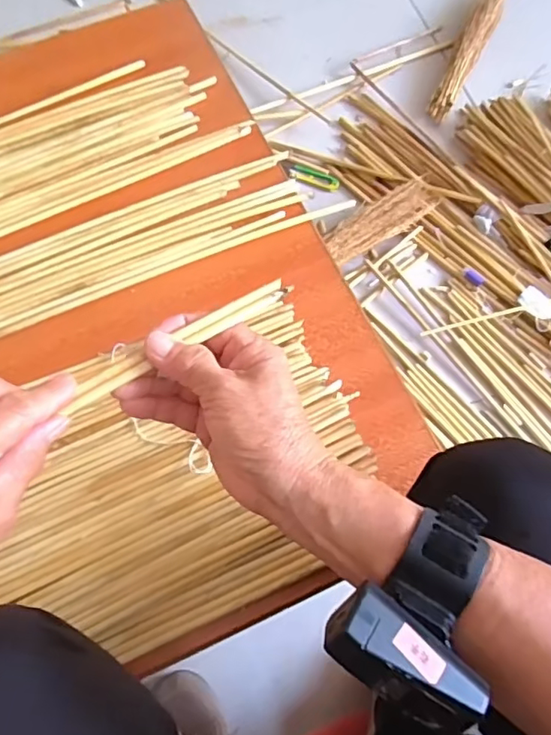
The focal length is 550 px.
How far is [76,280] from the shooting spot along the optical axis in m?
0.560

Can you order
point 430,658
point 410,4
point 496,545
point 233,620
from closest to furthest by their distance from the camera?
point 430,658, point 496,545, point 233,620, point 410,4

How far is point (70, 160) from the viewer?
615mm

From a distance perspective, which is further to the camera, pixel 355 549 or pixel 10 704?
pixel 10 704

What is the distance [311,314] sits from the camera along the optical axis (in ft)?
1.788

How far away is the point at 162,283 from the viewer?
1.845 feet

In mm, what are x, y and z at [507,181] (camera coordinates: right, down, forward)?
(363, -292, 869)

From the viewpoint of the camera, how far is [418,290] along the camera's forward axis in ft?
2.684

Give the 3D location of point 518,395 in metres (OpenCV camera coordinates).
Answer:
(0.333, 0.038, 0.772)

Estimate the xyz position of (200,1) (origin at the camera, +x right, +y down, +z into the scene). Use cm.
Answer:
(-14.6, -71.2, 105.3)

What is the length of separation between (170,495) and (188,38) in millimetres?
557

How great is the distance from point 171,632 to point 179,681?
233 mm

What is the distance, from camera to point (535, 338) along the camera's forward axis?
79.1 centimetres

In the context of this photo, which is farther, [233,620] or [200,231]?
[200,231]

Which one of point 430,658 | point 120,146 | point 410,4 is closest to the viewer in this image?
point 430,658

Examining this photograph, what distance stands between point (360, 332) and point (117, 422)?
246 millimetres

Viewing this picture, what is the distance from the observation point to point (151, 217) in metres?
0.585

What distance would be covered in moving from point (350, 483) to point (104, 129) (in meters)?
0.526

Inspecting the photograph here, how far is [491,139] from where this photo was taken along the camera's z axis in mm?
886

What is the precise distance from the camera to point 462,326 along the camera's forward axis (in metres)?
0.795

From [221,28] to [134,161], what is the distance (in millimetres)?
562

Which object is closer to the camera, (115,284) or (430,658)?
(430,658)

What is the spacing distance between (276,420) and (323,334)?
24.9 centimetres
